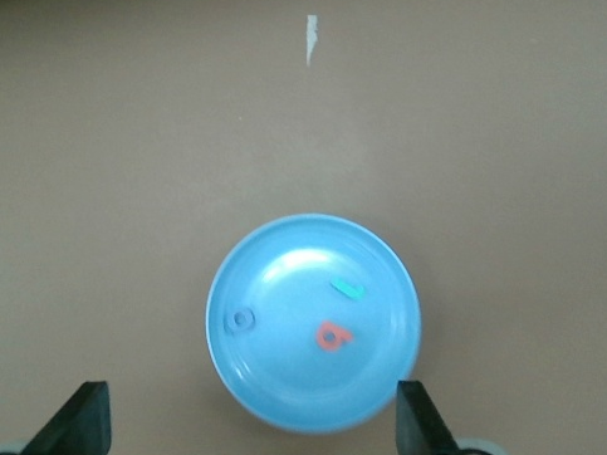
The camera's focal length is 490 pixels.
(1) From the camera, how far is the blue plate @ (282, 391)?
Solution: The camera is 0.460 m from the blue plate @ (282, 391).
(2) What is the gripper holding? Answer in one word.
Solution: Nothing
(3) How far is the spot at (225, 328) away from the spot at (558, 250)?
Solution: Approximately 0.332 m.
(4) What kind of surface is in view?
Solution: It is a plain, smooth, grey-brown surface.
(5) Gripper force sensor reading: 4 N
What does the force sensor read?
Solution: The gripper force sensor reads 4 N.
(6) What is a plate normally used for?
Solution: It is normally used for serving or holding food.
(7) Measure how far the blue plate @ (282, 391) and the spot at (19, 244) are from each other.
Solution: Estimated: 0.297 m.
